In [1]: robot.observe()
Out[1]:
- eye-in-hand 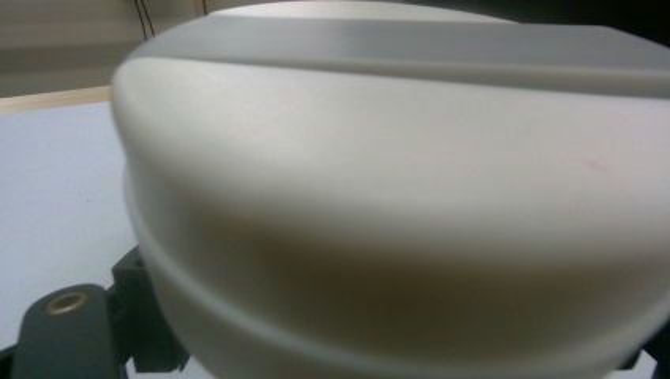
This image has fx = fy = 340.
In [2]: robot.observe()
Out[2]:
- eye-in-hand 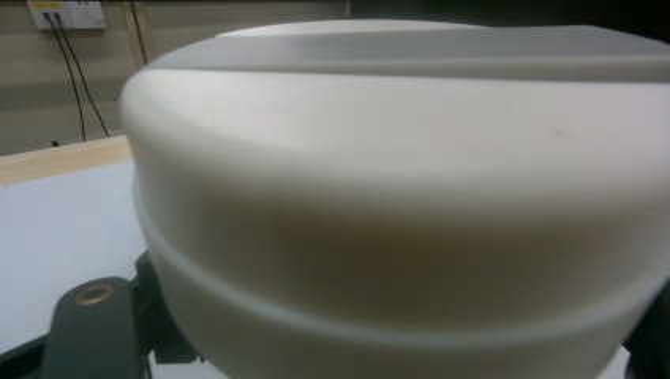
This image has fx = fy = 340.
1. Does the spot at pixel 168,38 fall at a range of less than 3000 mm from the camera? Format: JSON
{"result": true}
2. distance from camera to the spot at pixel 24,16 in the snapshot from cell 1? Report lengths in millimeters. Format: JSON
{"result_mm": 970}
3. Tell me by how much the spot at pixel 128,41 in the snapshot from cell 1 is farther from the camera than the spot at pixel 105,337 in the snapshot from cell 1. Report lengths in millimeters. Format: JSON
{"result_mm": 1105}
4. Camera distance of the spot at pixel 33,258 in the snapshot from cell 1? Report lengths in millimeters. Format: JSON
{"result_mm": 160}
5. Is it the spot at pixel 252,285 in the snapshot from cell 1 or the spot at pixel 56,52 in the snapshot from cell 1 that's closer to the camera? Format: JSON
{"result": "spot at pixel 252,285 in the snapshot from cell 1"}
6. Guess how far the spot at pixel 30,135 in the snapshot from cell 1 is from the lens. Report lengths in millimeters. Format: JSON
{"result_mm": 242}
